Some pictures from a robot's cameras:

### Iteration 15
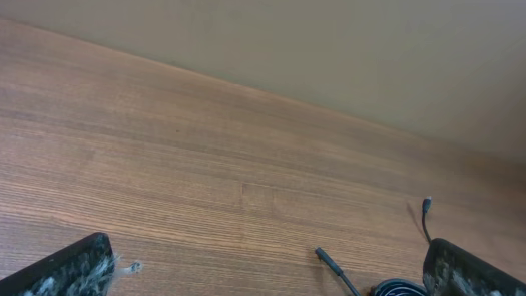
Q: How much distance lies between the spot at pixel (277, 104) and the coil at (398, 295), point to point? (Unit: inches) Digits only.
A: 14.8
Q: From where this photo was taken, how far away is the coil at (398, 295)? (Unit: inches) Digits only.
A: 12.2
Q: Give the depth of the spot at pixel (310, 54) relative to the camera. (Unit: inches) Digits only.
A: 23.7

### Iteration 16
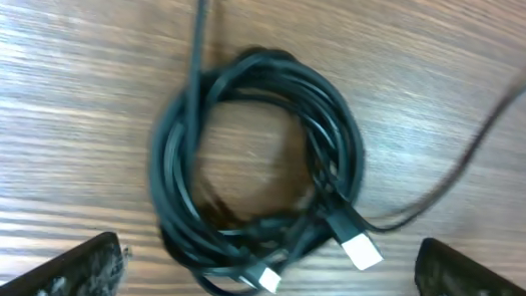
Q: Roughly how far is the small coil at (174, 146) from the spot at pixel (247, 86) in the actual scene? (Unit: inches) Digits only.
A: 1.6

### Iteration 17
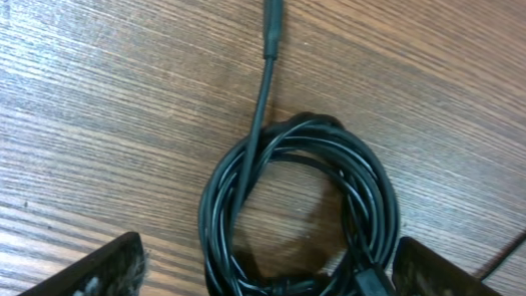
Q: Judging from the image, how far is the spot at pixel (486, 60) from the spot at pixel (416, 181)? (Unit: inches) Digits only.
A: 3.2

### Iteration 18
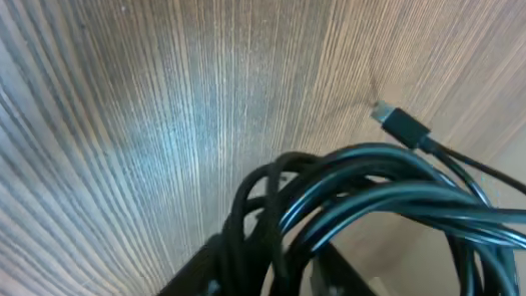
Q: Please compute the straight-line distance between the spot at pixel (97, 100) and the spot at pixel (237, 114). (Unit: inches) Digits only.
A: 3.1

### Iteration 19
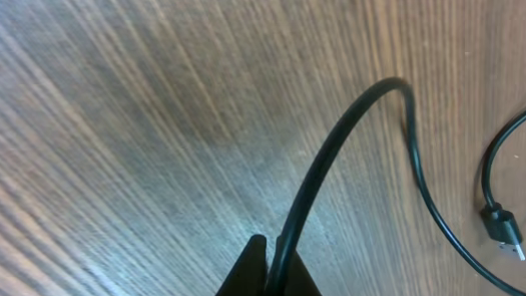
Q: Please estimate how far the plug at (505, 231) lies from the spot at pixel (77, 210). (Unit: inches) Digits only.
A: 8.1
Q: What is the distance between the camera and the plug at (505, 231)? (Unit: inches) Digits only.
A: 6.8
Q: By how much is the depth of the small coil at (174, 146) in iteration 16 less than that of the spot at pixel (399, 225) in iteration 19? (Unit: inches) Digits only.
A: 1.0
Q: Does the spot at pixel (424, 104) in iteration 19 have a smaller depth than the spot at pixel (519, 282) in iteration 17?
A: yes
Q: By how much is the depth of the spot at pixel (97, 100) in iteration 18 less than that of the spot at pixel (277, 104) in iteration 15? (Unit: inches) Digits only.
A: 17.3
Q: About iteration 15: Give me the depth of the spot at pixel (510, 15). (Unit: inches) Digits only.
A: 22.6
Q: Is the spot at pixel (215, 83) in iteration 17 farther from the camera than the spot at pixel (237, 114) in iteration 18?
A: no
